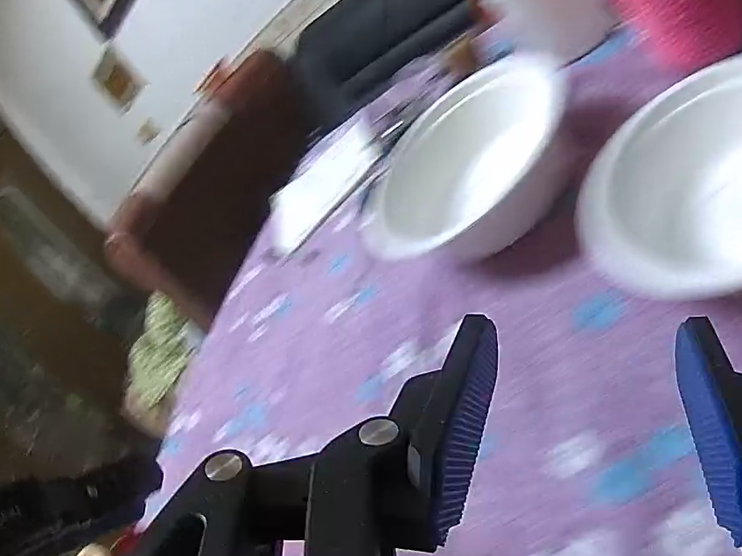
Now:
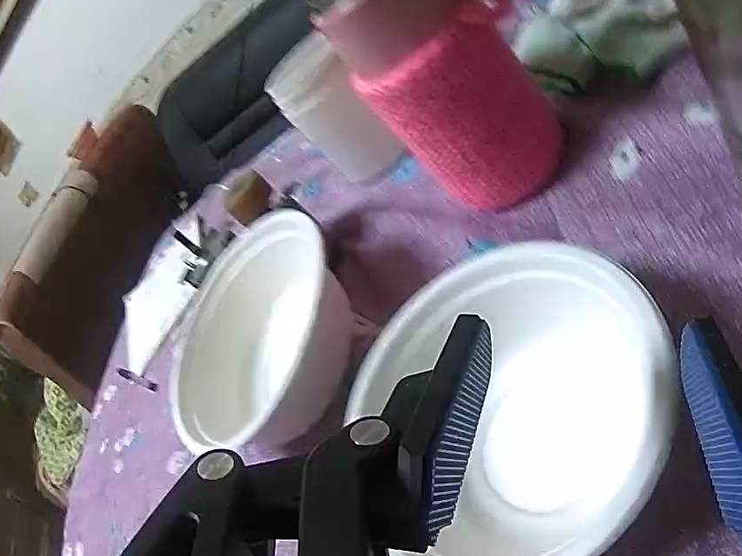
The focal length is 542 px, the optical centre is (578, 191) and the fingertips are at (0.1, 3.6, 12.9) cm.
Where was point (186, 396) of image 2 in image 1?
[390, 206]
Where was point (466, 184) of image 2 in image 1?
[681, 37]
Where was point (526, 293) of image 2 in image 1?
out of view
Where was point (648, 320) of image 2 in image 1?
out of view
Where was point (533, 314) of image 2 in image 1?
out of view
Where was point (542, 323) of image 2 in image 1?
out of view
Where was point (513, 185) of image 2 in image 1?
[715, 44]
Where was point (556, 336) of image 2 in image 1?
out of view
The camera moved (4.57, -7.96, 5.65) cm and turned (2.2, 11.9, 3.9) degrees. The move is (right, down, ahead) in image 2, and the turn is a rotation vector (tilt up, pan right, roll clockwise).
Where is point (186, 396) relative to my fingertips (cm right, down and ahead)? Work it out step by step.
Same point in image 1: (390, 206)
Lens distortion: too large to triangulate
Depth ~ 23.8 cm
Right of the camera ~ -23.0 cm
Down from the camera ~ 12.0 cm
Offset = (right, down, depth) - fingertips = (-23.0, 12.0, 23.8) - (0.1, 3.6, 12.9) = (-23.1, 8.4, 10.9) cm
If I closed now, would that point be between the fingertips? no
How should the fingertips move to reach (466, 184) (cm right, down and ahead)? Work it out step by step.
Same point in image 1: (681, 37)
Lens distortion: small
Without the rotation = (681, 37) rotated by (-2.2, -11.9, -3.9) degrees = (557, 59)
Shift in y = 59 - 184 = -125 px
Pixels from centre = 59 - 191 = -132 px
Depth = (focal length * move down - pixels from centre * move ahead) / shift = (542 * (-7.96) - (-132) * 5.65) / (-125) = (-4314.32 - (-745.8)) / (-125) = -3568.52 / (-125) = 28.5 cm
Right of the camera = (x - centre x) * depth / focal length = (466 - 578) * 28.5 / 542 = -5.9 cm
Down from the camera = (y - centre y) * depth / focal length = (184 - 191) * 28.5 / 542 = -0.4 cm
Offset = (right, down, depth) - fingertips = (-5.9, -0.4, 28.5) - (0.1, 3.6, 12.9) = (-6.0, -4.0, 15.6) cm
If I closed now, would that point be between the fingertips? no
